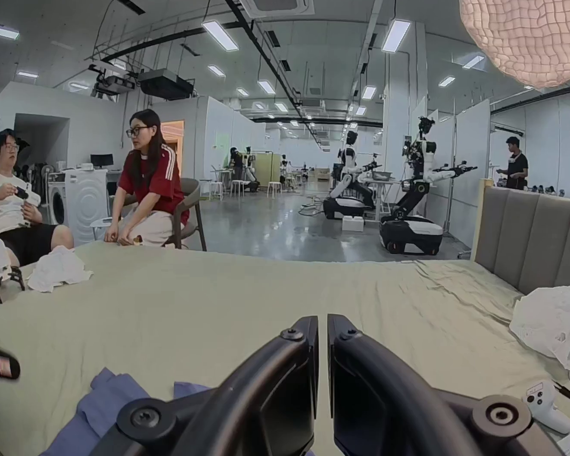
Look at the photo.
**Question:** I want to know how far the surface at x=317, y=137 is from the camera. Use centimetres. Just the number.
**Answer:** 691

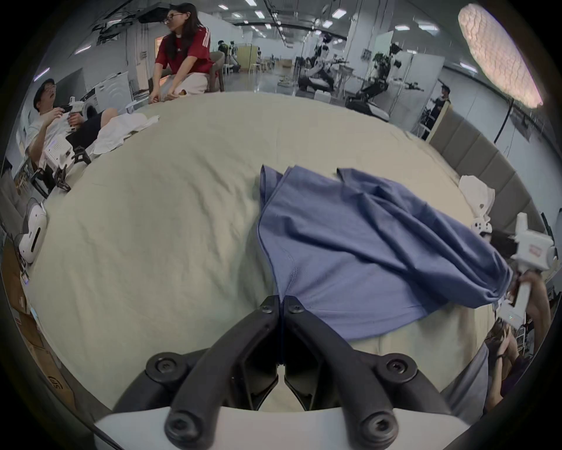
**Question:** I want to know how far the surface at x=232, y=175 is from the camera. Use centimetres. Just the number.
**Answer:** 27

